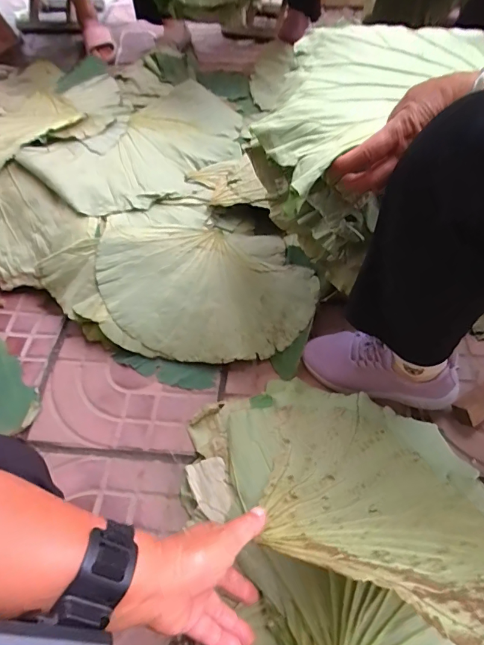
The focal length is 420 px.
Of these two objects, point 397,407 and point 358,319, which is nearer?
point 358,319

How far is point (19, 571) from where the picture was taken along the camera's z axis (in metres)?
0.243

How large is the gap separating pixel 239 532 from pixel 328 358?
380 millimetres

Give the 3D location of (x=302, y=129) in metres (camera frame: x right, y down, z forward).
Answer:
(0.075, -0.239, 0.525)

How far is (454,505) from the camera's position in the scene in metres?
0.461

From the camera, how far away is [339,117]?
51.7 centimetres

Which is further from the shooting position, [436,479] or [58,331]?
[58,331]

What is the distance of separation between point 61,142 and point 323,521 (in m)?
0.876

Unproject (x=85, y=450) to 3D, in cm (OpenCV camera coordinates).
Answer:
(-24.2, 19.8, 65.4)

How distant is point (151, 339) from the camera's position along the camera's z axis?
0.731 metres

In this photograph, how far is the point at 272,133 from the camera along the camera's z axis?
53.9 centimetres

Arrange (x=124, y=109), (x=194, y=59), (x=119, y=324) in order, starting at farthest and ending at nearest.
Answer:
(x=194, y=59) → (x=124, y=109) → (x=119, y=324)

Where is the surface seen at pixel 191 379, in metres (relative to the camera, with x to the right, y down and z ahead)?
(-0.084, 0.096, 0.709)

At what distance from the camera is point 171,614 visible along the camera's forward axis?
297 mm

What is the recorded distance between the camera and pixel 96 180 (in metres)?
0.834

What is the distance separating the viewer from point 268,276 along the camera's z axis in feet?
2.467

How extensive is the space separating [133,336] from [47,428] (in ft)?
0.658

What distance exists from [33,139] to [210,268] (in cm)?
47.9

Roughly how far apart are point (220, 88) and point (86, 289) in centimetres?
77.7

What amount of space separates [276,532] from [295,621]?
0.101 metres

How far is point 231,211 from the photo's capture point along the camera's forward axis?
2.680 feet

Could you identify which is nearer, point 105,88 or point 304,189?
point 304,189

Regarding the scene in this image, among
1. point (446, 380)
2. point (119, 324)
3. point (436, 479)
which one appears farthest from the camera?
point (119, 324)
